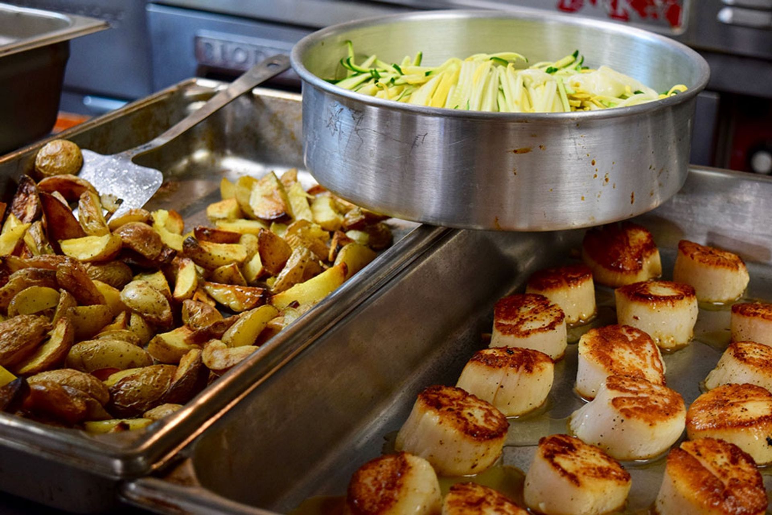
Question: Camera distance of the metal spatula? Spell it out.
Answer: ninety-eight centimetres

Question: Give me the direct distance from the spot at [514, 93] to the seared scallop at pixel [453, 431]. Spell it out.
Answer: twenty-seven centimetres

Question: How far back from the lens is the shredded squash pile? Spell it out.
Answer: ninety-two centimetres

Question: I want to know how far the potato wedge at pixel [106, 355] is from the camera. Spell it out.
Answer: seventy-seven centimetres

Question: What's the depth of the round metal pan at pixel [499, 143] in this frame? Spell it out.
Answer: eighty centimetres

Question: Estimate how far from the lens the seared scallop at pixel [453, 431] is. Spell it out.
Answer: seventy-two centimetres

